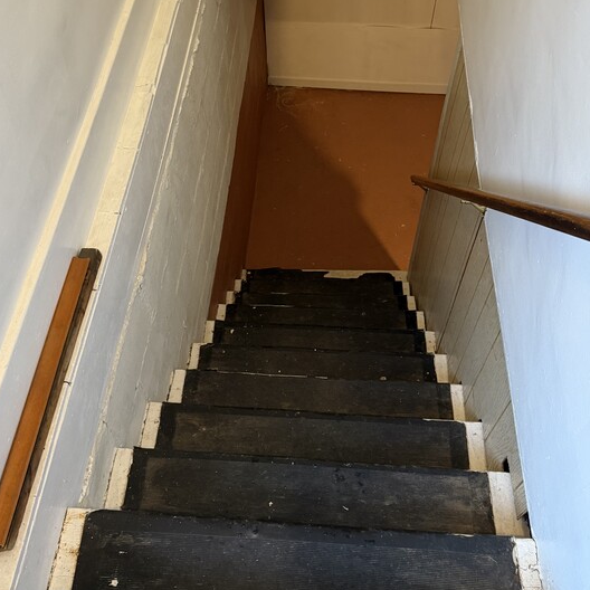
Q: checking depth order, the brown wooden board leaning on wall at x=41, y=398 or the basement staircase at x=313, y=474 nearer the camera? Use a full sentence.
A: From the camera's viewpoint, the closer of the brown wooden board leaning on wall at x=41, y=398 and the basement staircase at x=313, y=474 is the brown wooden board leaning on wall.
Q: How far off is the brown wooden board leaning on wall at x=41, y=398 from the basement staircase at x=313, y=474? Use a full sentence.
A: A string stretched from the basement staircase at x=313, y=474 to the brown wooden board leaning on wall at x=41, y=398 would measure 54.3 cm.
